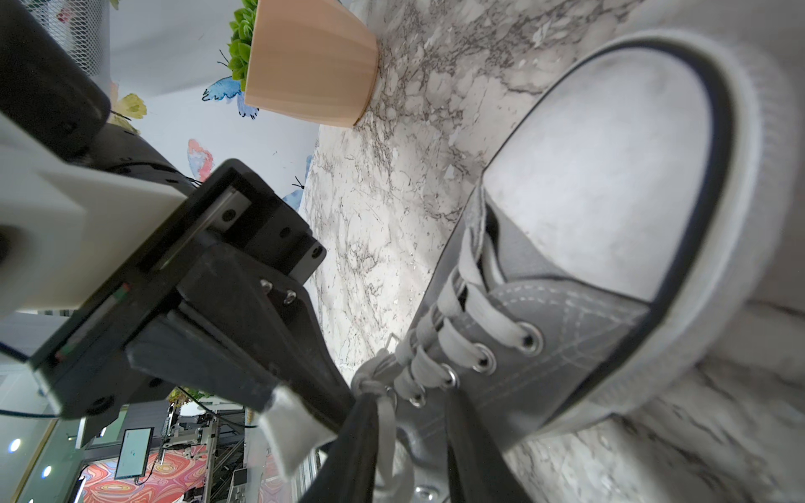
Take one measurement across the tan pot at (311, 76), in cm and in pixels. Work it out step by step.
Physical size: about 12.8 cm
Opposite edges: (251, 50), (377, 69)
Size in the image = sqrt((377 - 251)^2 + (69 - 50)^2) = 127 px
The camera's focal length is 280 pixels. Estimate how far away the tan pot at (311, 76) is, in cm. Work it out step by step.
Depth = focal length * physical size / size in the image = 280 * 12.8 / 127 = 28.2 cm
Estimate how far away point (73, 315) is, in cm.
9.7
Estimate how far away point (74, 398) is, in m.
0.082
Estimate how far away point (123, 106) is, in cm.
49.2
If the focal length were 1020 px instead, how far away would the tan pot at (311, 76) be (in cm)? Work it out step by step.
Depth = focal length * physical size / size in the image = 1020 * 12.8 / 127 = 102.8 cm
